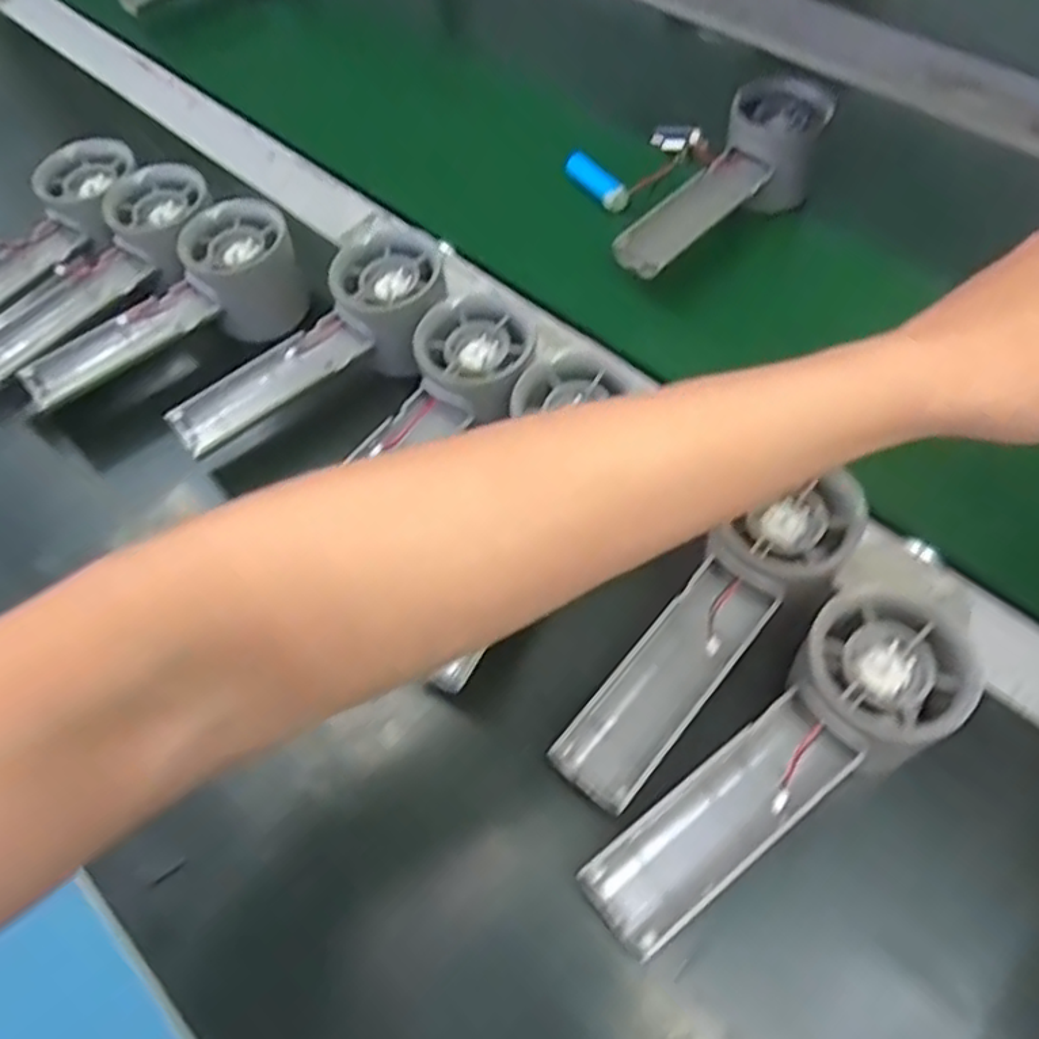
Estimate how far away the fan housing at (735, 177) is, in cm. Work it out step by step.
Edge pixels: (814, 80), (648, 279)
Physical size ≈ 15.1 cm
Size in the image = √((814 − 648)² + (279 − 80)²) = 259 px
Focal length ≈ 790 px
Distance from the camera = focal length × physical size / size in the image = 790 × 15.1 / 259 = 46.1 cm
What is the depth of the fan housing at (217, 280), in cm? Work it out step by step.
Edge pixels: (18, 373), (304, 281)
Physical size ≈ 16.6 cm
Size in the image = √((304 − 18)² + (373 − 281)²) = 300 px
Distance from the camera = focal length × physical size / size in the image = 790 × 16.6 / 300 = 43.7 cm
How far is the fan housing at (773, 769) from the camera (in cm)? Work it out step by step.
Edge pixels: (587, 897), (957, 624)
Physical size ≈ 16.4 cm
Size in the image = √((957 − 587)² + (897 − 624)²) = 460 px
Distance from the camera = focal length × physical size / size in the image = 790 × 16.4 / 460 = 28.2 cm
